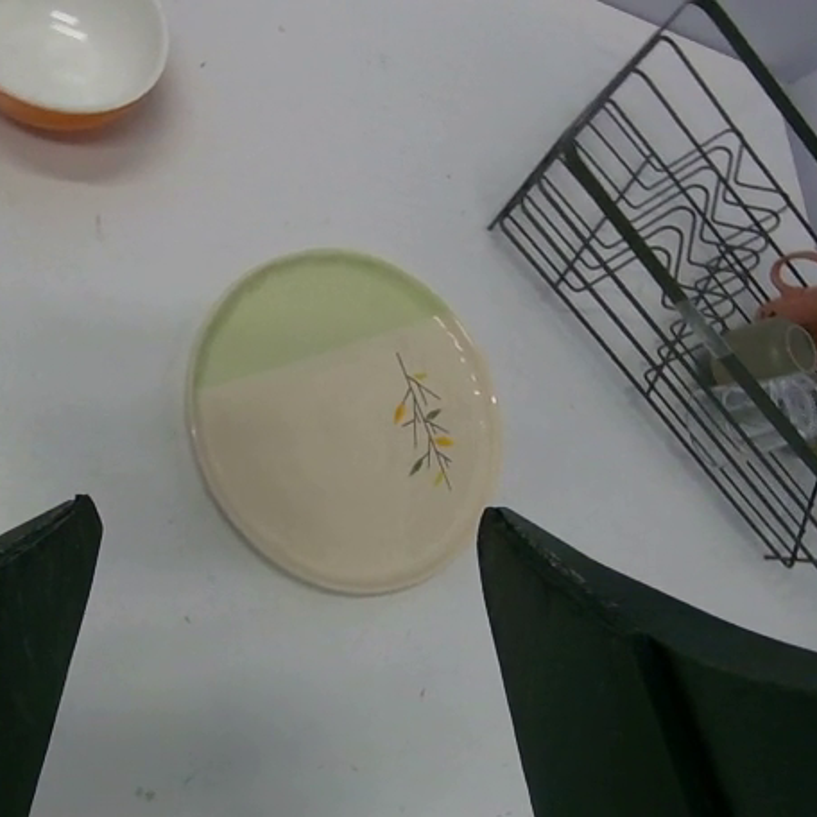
### Which way is the small speckled bowl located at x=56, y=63 from the fingertips, left or right, and how far? Answer in mm.
142 to the left

### Question for the scene: gripper goes 600 millimetres ahead in its facing direction — is the small speckled bowl still beyond it?
No

